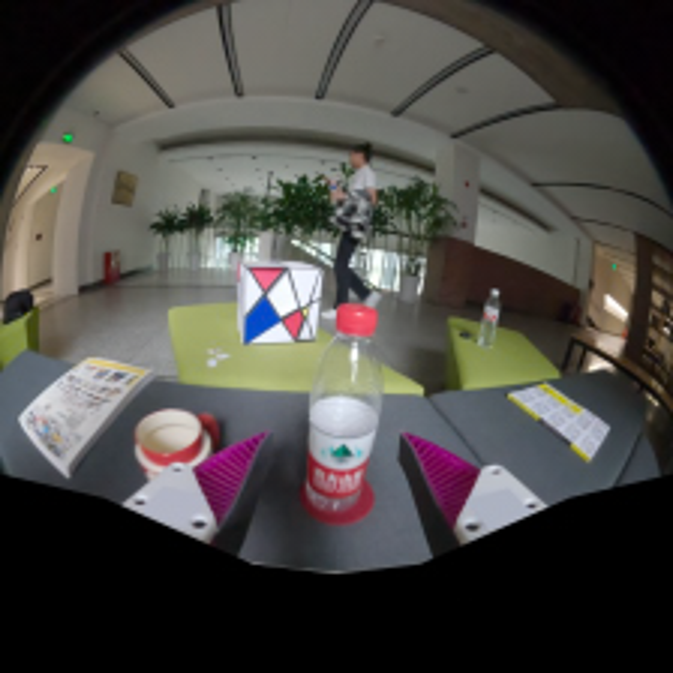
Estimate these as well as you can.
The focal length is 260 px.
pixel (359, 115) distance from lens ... 304.3 cm
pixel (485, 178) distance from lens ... 446.2 cm
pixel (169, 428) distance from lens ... 23.2 cm
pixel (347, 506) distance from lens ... 25.3 cm
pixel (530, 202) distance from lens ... 469.8 cm
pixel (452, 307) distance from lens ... 418.1 cm
